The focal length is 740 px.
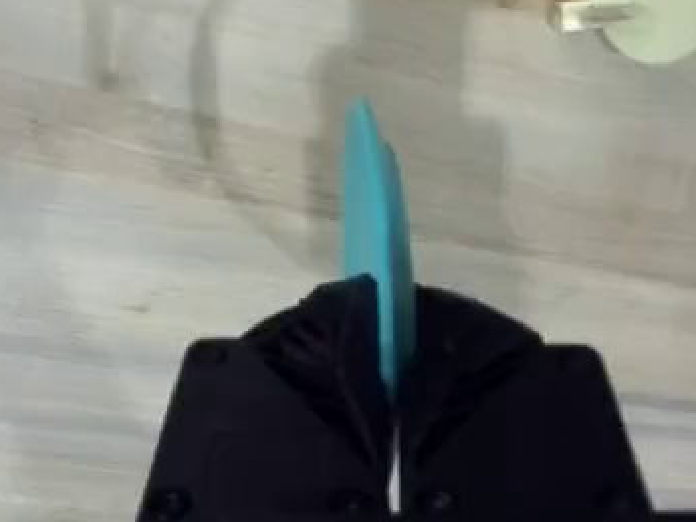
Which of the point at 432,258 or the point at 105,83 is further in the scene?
the point at 432,258

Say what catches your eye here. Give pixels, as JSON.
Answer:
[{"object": "teal plate", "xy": [376, 226]}]

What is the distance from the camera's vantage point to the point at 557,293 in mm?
456

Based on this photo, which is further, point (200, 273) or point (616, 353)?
point (616, 353)

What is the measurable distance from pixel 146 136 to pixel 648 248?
12.07 inches

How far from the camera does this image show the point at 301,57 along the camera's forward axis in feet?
1.307

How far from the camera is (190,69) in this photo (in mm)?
396

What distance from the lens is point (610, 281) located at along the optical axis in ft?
1.499

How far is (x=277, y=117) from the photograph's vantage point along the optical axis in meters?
0.408

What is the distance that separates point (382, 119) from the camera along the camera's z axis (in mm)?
413

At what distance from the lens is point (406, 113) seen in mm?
413

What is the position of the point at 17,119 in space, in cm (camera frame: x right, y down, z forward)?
(-17.4, -7.5, 39.7)

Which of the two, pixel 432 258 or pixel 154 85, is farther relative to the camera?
pixel 432 258

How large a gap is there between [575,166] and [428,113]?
9.5cm

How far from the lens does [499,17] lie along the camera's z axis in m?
0.400

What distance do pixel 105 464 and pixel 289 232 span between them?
18.7 cm

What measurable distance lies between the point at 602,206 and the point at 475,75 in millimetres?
114

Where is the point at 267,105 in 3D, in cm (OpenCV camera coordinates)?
(-4.4, -8.5, 40.5)
